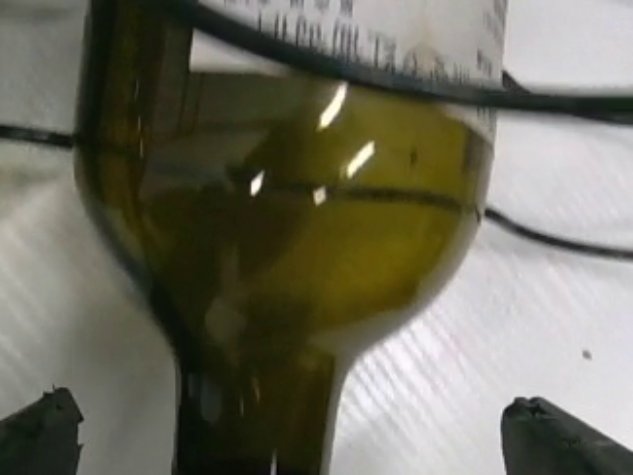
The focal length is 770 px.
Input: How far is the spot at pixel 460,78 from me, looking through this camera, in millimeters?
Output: 115 mm
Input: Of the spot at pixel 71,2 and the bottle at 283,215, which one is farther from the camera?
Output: The spot at pixel 71,2
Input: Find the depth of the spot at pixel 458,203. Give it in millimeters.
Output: 122 mm
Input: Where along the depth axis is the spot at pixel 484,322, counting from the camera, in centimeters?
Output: 20.5 cm
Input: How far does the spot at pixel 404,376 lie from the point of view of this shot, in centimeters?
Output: 19.7 cm
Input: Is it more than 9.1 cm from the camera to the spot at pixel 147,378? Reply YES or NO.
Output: YES
